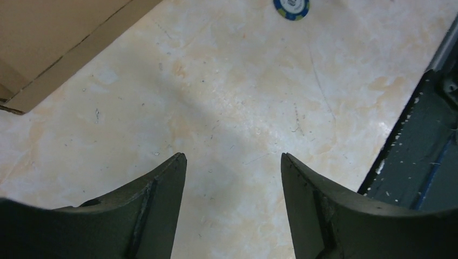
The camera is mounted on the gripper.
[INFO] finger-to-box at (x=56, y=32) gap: 161 millimeters
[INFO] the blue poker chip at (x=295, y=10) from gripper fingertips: 173 millimeters
